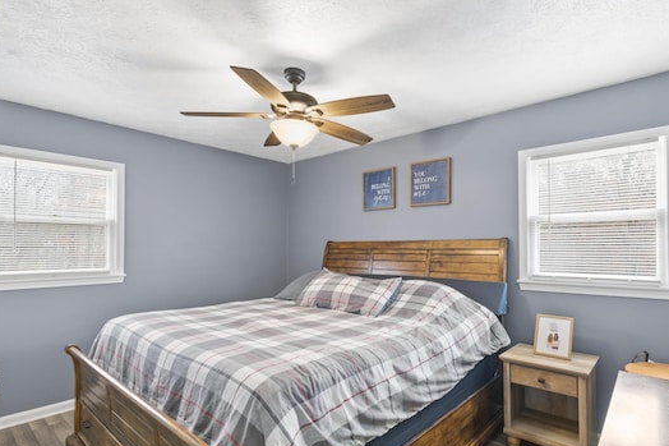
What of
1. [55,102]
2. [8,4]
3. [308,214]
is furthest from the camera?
[308,214]

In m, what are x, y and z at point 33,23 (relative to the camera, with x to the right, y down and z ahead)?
(-1.53, -1.01, 2.13)

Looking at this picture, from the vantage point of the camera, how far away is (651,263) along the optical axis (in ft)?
7.78

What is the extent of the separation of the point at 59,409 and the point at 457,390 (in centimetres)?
326

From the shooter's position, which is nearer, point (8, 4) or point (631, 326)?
point (8, 4)

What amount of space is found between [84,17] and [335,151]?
2.78 meters

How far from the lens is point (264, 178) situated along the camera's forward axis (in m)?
4.89

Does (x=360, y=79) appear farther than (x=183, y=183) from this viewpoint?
No

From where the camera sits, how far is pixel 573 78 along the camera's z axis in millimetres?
2521

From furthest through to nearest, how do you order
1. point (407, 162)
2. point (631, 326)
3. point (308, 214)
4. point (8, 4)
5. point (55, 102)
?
point (308, 214), point (407, 162), point (55, 102), point (631, 326), point (8, 4)

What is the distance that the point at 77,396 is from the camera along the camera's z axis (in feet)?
8.37

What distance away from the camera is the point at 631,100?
2506 millimetres

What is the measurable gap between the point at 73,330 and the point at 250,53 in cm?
281

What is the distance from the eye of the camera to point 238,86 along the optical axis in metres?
2.81

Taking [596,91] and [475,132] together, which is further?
[475,132]

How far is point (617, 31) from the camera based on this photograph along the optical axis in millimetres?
1977

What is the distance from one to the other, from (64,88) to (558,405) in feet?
14.0

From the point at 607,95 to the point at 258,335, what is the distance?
286 cm

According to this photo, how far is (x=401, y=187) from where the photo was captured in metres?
3.90

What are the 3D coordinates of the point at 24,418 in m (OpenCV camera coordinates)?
(-2.43, 1.55, 3.12)

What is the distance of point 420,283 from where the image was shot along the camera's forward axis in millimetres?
3018

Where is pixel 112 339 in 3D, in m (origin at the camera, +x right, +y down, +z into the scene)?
(-1.35, 0.72, 2.41)

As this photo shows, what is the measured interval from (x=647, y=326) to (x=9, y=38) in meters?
4.18
